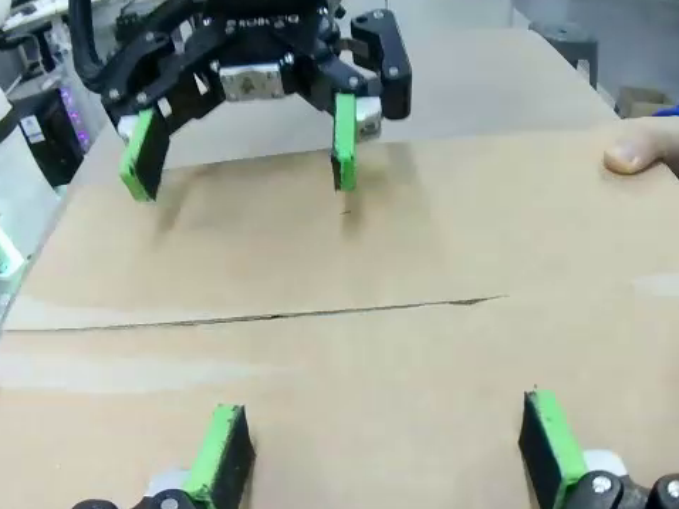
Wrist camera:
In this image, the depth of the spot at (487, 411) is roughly 161mm.
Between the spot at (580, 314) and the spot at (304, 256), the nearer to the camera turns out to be the spot at (580, 314).
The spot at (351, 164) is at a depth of 207mm.
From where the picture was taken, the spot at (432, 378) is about 173mm away.
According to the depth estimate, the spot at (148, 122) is 227mm from the camera.
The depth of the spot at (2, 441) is 156mm.
